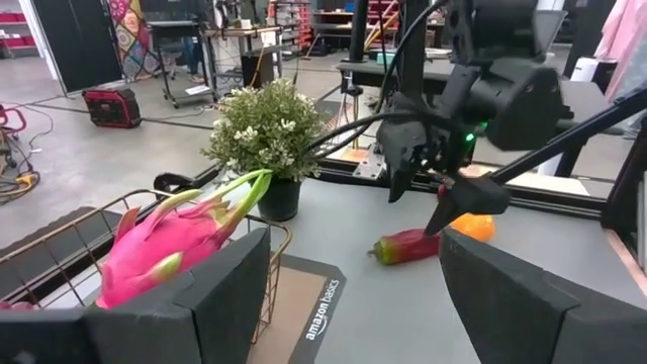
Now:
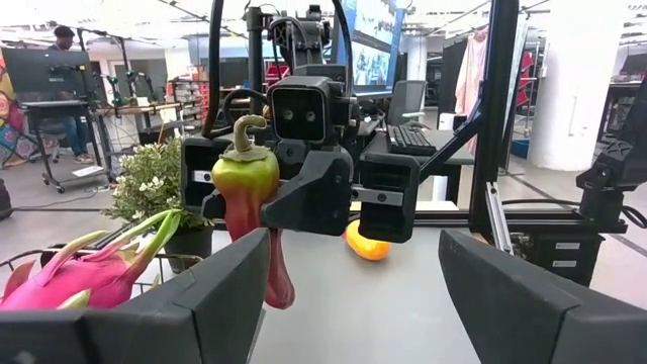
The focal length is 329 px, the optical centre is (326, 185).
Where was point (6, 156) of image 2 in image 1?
[137, 70]
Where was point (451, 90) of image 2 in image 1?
[598, 24]
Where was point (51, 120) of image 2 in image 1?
[169, 39]
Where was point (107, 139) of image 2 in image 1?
[214, 60]
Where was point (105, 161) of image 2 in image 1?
[211, 81]
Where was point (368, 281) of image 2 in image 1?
hidden
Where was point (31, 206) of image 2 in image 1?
[154, 118]
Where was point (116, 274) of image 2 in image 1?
[207, 234]
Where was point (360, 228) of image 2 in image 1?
moved
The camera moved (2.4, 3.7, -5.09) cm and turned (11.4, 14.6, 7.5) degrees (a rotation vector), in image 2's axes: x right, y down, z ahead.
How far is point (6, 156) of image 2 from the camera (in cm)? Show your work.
Match in image 1: (137, 70)
Lens distortion: small
With the camera's turn undone = (137, 70) rotated by (-11.4, -14.6, -7.5) degrees = (4, 159)
Shift in y = 159 - 156 = 3 px, too small to triangulate
Estimated depth: about 390.3 cm
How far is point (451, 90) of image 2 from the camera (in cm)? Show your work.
Match in image 1: (598, 24)
Lens distortion: small
With the camera's turn undone = (598, 24) rotated by (-11.4, -14.6, -7.5) degrees = (452, 93)
Shift in y = 93 - 90 = 3 px, too small to triangulate
Estimated depth: about 443.5 cm
